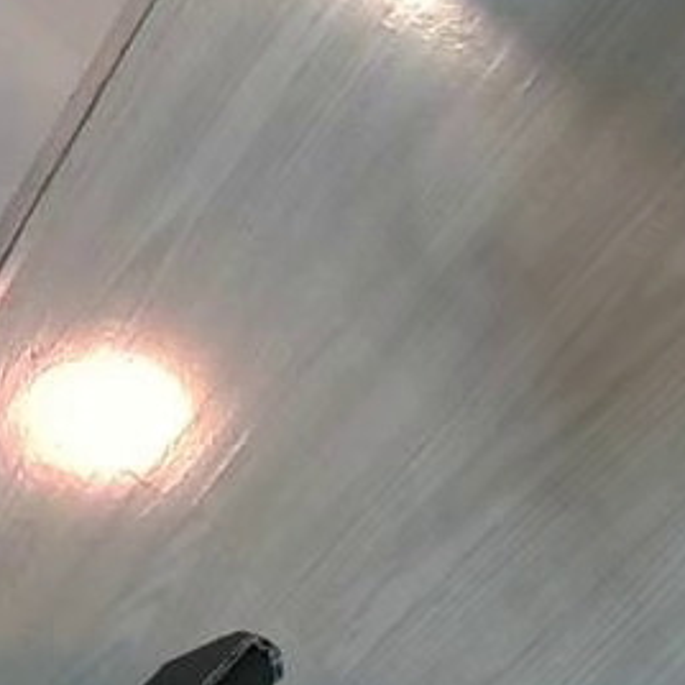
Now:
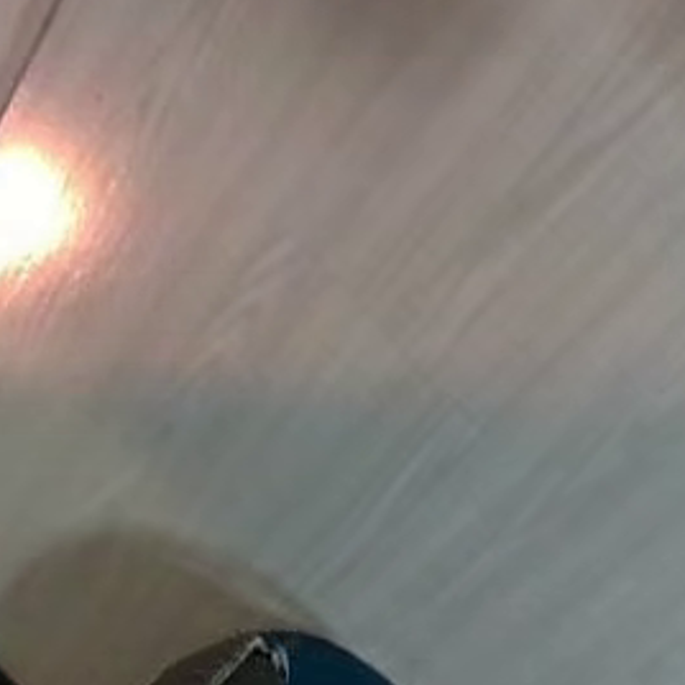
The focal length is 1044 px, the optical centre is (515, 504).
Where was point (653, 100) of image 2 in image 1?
[603, 403]
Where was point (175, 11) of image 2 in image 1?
[110, 271]
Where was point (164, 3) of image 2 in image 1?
[101, 263]
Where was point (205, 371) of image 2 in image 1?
[109, 654]
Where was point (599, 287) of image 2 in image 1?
[537, 611]
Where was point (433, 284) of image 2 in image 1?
[351, 587]
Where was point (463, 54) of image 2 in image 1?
[396, 337]
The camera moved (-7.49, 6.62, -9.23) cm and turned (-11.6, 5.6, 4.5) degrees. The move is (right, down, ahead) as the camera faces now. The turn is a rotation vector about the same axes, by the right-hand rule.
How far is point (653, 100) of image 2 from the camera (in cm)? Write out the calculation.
Same point in image 1: (603, 403)
Lens distortion: small
Without the rotation = (603, 403) rotated by (11.6, -5.6, -4.5) degrees = (485, 180)
Shift in x = 485 - 653 = -168 px
Pixels from centre = 485 - 515 = -30 px
Depth = (focal length × move right - pixels from centre × move ahead) / shift = (1044 × (-7.49) - (-30) × (-9.23)) / (-168) = (-7819.56 - 276.9) / (-168) = -8096.46 / (-168) = 48.2 cm
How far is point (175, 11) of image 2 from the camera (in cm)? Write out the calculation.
Same point in image 1: (110, 271)
Lens distortion: small
Without the rotation = (110, 271) rotated by (11.6, -5.6, -4.5) degrees = (-74, 60)
Shift in x = -74 - 175 = -249 px
Pixels from centre = -74 - 515 = -589 px
Depth = (focal length × move right - pixels from centre × move ahead) / shift = (1044 × (-7.49) - (-589) × (-9.23)) / (-249) = (-7819.56 - 5436.47) / (-249) = -13256.03 / (-249) = 53.2 cm
